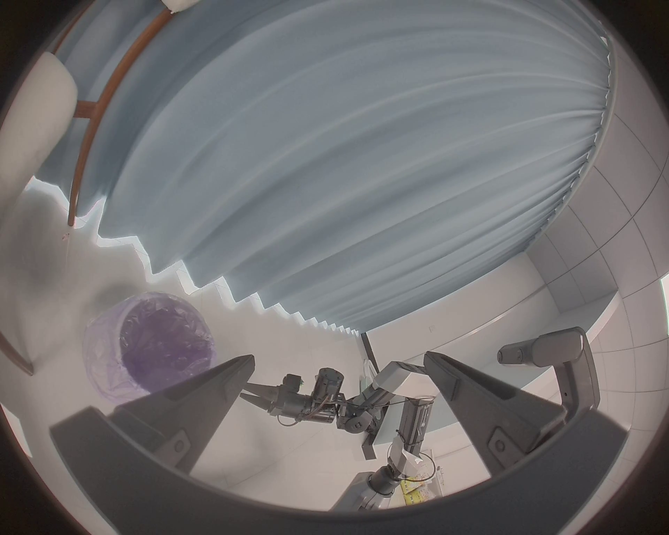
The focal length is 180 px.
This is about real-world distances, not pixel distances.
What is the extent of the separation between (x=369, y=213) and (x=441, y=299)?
7.536 feet

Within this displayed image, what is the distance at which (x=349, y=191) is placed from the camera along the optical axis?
440mm

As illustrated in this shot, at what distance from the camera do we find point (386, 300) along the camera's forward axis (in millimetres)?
1489

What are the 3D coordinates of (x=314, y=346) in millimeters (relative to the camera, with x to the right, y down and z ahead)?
(-148, 585, 1277)

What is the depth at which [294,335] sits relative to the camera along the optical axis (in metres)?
1.123

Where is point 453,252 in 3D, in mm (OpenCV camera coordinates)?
(799, -108, 1071)

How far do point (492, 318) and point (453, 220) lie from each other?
7.490ft

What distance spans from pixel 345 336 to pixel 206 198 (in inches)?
77.18

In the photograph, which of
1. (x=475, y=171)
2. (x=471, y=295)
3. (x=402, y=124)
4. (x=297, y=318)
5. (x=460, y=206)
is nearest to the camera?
(x=402, y=124)

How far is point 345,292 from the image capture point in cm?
111.2

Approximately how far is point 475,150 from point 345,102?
1.769 ft

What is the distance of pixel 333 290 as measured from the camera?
1.046 meters

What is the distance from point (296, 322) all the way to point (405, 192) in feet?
3.413

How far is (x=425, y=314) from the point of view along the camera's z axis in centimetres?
234.3

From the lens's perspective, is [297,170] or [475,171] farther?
[475,171]

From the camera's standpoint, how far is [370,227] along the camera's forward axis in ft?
2.004

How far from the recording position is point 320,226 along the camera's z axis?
0.630 meters

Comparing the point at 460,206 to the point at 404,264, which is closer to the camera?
the point at 460,206

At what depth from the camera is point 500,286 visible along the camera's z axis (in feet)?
6.632

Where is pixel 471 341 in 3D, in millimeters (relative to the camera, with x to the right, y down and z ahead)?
(1894, 1009, 2007)

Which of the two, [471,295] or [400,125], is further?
[471,295]

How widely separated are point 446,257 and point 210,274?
1.318 m

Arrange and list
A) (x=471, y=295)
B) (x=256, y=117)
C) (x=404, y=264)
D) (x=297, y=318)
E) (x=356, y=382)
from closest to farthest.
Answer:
(x=256, y=117), (x=404, y=264), (x=297, y=318), (x=356, y=382), (x=471, y=295)
